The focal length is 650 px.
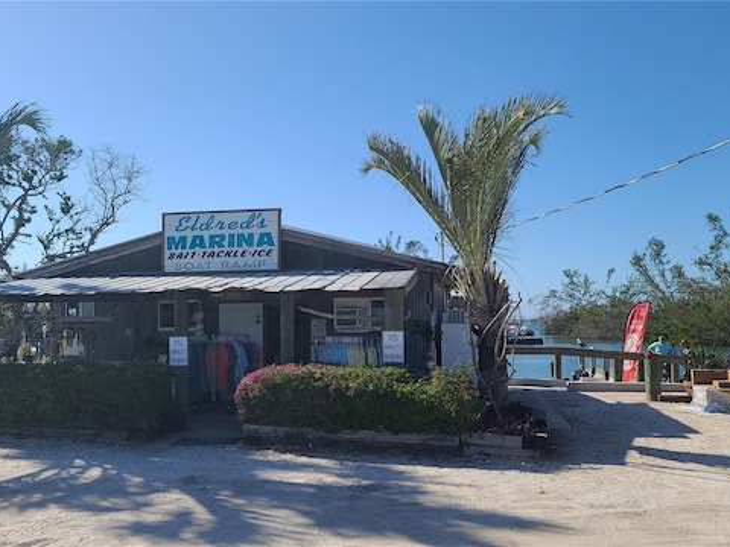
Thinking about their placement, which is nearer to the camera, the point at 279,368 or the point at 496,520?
the point at 496,520

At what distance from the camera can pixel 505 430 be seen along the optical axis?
8617mm

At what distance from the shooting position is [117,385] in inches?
376

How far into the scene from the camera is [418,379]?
9252 mm

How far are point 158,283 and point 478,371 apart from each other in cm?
595

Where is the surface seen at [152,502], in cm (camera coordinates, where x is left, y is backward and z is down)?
(209, -632, 225)

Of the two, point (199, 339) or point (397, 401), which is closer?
point (397, 401)

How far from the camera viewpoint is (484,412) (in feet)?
29.4

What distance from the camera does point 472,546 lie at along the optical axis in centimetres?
510

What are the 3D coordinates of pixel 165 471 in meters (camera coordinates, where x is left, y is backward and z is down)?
(2.36, -7.58, 2.34)

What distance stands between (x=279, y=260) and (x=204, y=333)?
2339 millimetres

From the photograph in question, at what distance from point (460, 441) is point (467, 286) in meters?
2.41

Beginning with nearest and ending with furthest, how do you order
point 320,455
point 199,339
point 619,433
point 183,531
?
point 183,531
point 320,455
point 619,433
point 199,339

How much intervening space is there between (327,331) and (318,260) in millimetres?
1503

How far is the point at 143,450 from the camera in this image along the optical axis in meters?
8.89

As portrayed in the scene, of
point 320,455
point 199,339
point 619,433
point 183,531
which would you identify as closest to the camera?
point 183,531

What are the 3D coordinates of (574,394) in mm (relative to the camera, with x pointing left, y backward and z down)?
(-4998, -15836, 2895)

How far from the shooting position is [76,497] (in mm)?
6522

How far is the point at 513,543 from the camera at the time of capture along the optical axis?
5160mm

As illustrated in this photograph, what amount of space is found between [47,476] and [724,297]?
27.5 meters

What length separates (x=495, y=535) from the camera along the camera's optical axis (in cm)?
535

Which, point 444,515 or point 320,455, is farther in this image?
point 320,455

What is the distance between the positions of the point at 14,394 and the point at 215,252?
4687 millimetres
